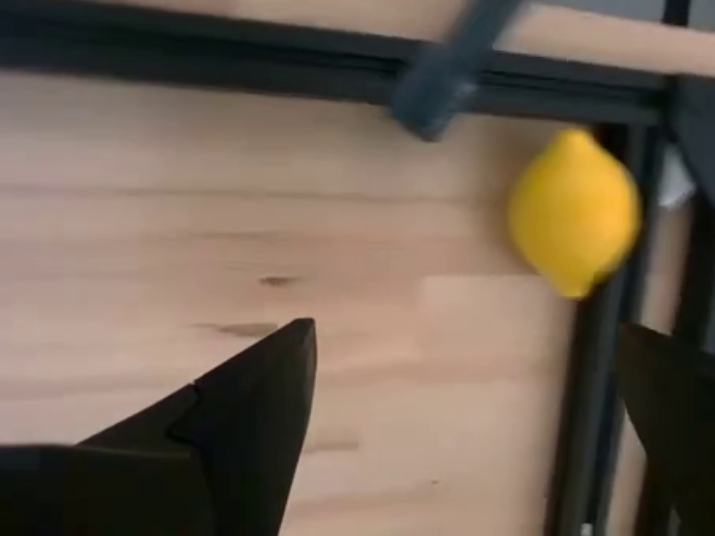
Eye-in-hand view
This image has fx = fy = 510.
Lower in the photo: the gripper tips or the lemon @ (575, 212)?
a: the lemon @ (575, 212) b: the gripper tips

b

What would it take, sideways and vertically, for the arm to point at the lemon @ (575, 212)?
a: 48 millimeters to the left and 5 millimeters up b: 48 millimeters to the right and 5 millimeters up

b

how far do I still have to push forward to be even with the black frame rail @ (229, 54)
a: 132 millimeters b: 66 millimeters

b

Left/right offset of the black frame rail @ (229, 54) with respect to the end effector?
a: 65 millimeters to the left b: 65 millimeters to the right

a

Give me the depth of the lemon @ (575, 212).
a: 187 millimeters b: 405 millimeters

a

